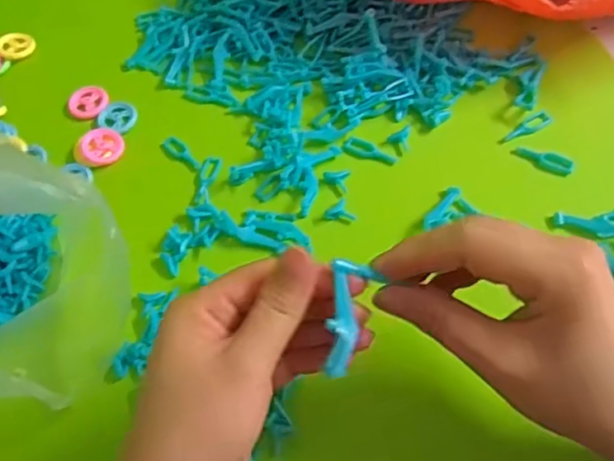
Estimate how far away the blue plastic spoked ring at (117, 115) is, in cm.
46.2
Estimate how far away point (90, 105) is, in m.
0.466
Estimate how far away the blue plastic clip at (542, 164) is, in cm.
41.7
